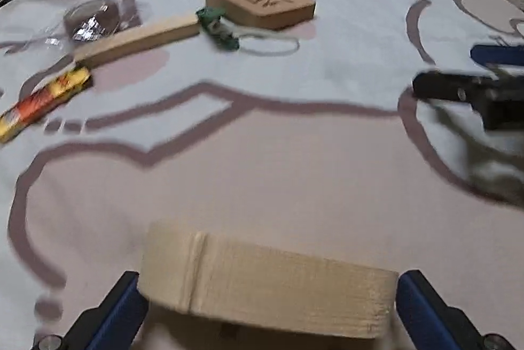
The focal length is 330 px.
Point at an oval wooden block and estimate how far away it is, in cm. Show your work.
Location: (266, 284)
Edge pixels: (257, 328), (274, 248)
Apparent size = √((274 − 257)² + (328 − 248)²) = 82 px
True size ≈ 2.5 cm
Distance from the camera = focal length × true size / apparent size = 330 × 2.5 / 82 = 10.1 cm
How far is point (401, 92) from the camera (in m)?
0.197
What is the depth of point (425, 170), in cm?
16.4
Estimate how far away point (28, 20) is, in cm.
23.3
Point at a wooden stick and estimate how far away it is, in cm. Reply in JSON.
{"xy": [138, 39], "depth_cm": 20.5}
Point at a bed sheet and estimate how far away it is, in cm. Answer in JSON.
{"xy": [272, 150], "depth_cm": 16.7}
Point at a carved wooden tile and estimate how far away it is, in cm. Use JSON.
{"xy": [260, 2], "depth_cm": 22.2}
